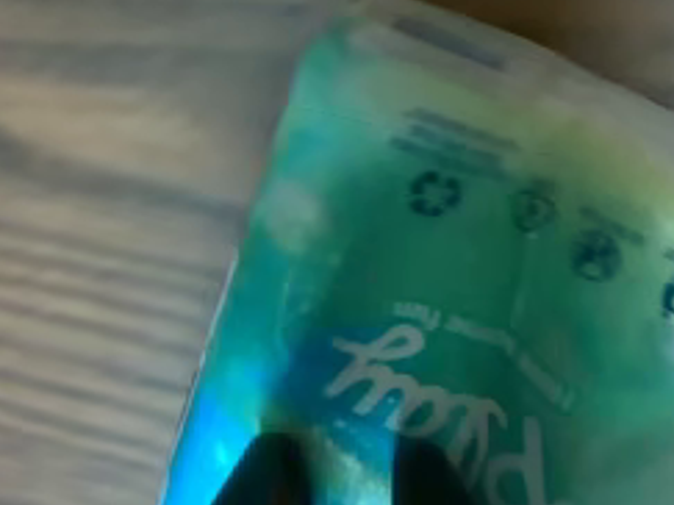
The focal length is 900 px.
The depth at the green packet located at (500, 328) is 88 mm.
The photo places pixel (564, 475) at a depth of 92 mm.
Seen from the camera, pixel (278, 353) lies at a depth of 94 mm.
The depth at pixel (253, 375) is 96 mm.
